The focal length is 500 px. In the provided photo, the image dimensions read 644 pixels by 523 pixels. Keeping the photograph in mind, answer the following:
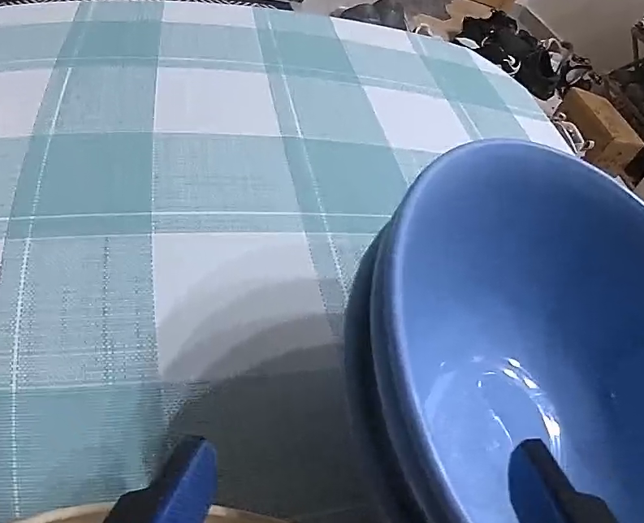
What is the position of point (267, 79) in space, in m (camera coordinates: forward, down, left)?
(0.387, -0.148, 0.046)

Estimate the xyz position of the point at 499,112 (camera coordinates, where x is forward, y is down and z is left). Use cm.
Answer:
(47.8, -15.8, -18.0)

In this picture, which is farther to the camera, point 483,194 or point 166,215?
point 166,215

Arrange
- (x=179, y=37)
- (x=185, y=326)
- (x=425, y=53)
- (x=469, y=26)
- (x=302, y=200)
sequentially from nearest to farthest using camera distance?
1. (x=185, y=326)
2. (x=302, y=200)
3. (x=179, y=37)
4. (x=425, y=53)
5. (x=469, y=26)

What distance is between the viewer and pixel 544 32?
92.65 inches

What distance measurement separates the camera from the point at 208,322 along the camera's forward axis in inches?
9.55

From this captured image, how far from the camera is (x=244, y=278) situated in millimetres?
264

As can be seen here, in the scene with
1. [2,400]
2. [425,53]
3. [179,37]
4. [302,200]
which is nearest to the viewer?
[2,400]

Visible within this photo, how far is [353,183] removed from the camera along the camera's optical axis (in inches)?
13.29

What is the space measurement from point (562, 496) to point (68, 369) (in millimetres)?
206

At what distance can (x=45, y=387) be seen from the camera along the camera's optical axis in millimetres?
196

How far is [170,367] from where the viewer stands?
22.2 cm

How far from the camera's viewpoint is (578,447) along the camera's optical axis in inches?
8.15

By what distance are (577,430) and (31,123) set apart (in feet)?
1.24

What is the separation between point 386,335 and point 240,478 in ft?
0.40

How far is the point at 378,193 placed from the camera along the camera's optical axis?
33.7cm

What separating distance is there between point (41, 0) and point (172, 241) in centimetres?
167.2

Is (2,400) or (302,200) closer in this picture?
(2,400)

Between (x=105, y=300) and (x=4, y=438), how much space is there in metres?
0.09

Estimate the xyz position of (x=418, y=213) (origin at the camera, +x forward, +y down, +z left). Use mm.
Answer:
(155, -15, -30)

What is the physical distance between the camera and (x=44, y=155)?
0.906 ft

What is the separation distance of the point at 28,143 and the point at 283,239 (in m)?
0.18
